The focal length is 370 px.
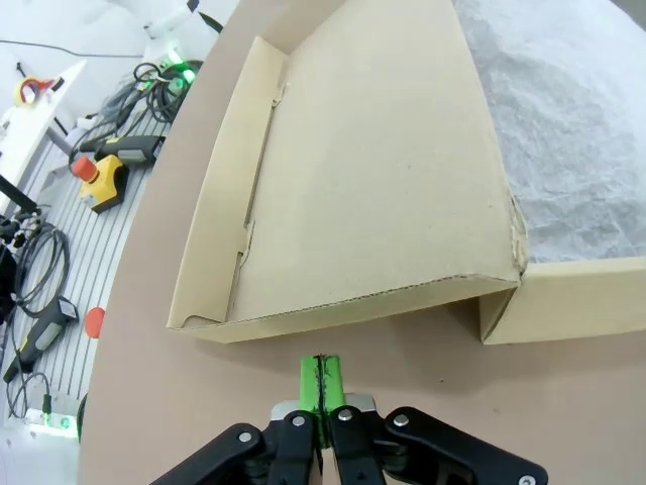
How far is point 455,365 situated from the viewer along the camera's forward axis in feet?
0.681

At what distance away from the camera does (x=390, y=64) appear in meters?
0.204

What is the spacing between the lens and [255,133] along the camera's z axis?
1.081 feet

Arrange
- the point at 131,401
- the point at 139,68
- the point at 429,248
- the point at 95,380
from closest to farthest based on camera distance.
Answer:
1. the point at 429,248
2. the point at 131,401
3. the point at 95,380
4. the point at 139,68

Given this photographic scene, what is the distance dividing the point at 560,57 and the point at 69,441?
0.666 metres

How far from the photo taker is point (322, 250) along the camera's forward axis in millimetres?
198

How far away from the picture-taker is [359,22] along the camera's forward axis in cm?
26.7

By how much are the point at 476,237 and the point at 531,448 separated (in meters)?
0.149

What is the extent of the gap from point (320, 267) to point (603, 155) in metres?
0.169

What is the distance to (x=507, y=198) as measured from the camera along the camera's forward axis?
11.7 centimetres

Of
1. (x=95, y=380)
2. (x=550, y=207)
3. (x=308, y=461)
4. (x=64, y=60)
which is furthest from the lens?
(x=64, y=60)

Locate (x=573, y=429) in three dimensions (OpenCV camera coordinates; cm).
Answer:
(15.2, 10.7, 16.5)

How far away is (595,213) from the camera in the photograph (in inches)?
5.85

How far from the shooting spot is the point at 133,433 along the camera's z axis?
0.249 meters

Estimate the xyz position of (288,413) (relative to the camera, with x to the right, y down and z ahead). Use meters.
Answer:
(-0.010, 0.050, 0.106)

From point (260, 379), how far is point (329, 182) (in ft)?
0.459

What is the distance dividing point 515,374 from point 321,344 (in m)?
0.127

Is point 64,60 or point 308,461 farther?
point 64,60

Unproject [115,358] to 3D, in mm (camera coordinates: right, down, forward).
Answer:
(-187, 96, 287)

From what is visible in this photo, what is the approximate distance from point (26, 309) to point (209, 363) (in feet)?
1.991

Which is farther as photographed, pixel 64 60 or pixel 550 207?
pixel 64 60

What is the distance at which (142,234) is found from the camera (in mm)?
339

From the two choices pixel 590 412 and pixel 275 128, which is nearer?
pixel 590 412
